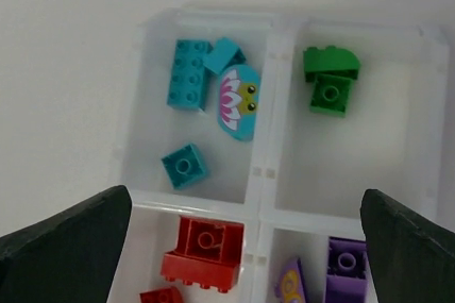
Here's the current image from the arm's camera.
### What is the direct line distance between the green brick at (333,61) and the teal square plastic brick at (184,165)?
about 6.3in

### How wide should I open the fingers to get around the teal square plastic brick at (184,165)?
about 1.4in

### Roughly how far is the white tray at (400,111) from the purple brick at (290,291) in the actual scene?
about 7.2in

